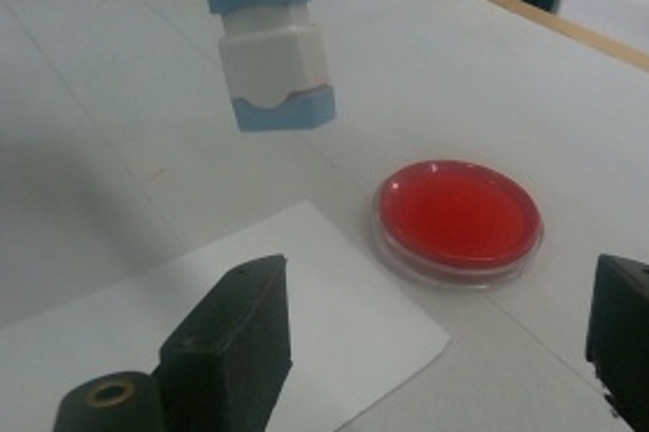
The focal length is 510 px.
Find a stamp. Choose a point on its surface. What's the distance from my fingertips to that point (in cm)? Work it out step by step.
Where the fingertips would meet: at (434, 291), depth ≈ 11.2 cm
Stamp: at (273, 54), depth ≈ 12.4 cm
Forward = object depth − fingertip depth = 12.4 − 11.2 = 1.2 cm
Right of the fingertips ≈ -3.9 cm
Down from the fingertips ≈ -5.7 cm
Total distance = √(forward² + right² + down²) = √(1.2² + (-3.9)² + (-5.7)²) = 7.0 cm
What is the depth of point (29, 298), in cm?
19.3
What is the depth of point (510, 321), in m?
0.208
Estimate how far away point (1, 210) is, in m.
0.226
